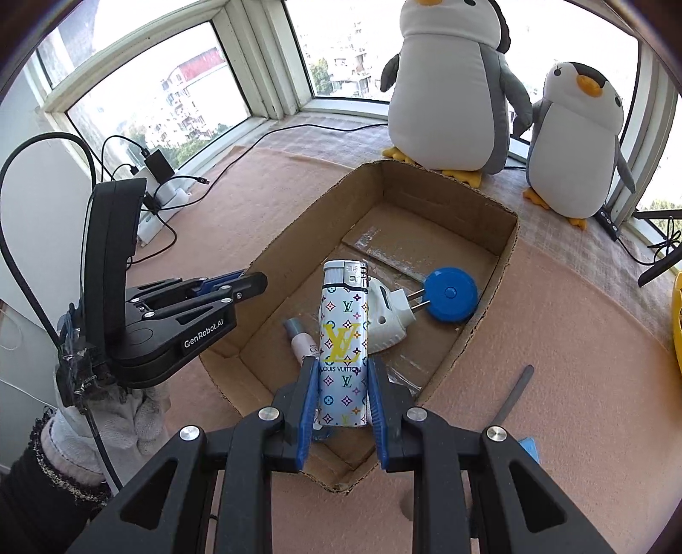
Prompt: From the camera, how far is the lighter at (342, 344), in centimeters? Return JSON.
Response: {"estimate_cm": 11.4}

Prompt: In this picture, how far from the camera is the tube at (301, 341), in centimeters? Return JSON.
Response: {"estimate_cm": 21.1}

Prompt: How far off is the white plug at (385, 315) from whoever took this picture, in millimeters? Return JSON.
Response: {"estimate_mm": 176}

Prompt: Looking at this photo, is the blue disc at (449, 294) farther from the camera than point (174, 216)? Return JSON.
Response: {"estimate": false}

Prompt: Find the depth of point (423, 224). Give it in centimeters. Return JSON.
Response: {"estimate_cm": 27.0}

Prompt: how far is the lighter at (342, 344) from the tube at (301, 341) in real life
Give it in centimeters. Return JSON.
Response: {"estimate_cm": 10.4}

